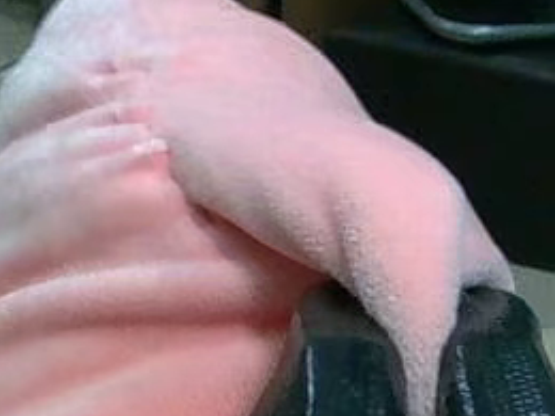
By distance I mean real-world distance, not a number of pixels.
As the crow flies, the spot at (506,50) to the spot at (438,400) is 1057 millimetres.
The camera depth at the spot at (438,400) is 73 millimetres.
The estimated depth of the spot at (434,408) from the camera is 74 millimetres.
